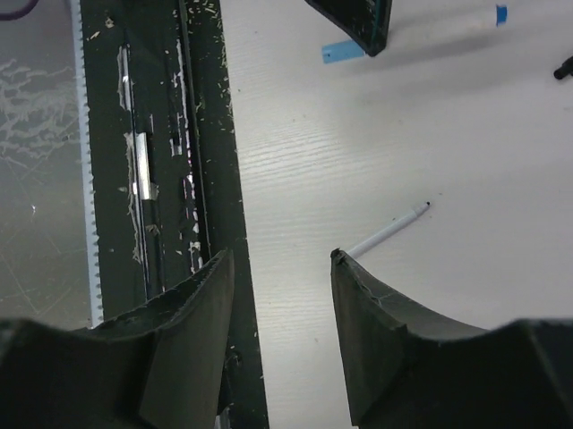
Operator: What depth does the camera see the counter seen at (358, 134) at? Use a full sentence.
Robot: The distance from the camera to the counter seen at (358, 134) is 306 mm.
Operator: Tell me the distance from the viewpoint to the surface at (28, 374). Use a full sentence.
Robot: The distance from the camera to the surface at (28, 374) is 35 mm.
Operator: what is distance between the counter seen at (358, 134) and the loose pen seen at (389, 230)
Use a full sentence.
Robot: The distance from the counter seen at (358, 134) to the loose pen seen at (389, 230) is 88 mm.
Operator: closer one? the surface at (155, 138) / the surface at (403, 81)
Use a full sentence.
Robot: Between the surface at (403, 81) and the surface at (155, 138), the nearer to the camera turns out to be the surface at (403, 81).
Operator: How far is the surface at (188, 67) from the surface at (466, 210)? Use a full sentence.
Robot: In the real scene, the surface at (188, 67) and the surface at (466, 210) are separated by 300 mm, point to point.
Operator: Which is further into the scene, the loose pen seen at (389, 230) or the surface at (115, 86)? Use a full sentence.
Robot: From the camera's viewpoint, the farther of the loose pen seen at (389, 230) and the surface at (115, 86) is the surface at (115, 86).
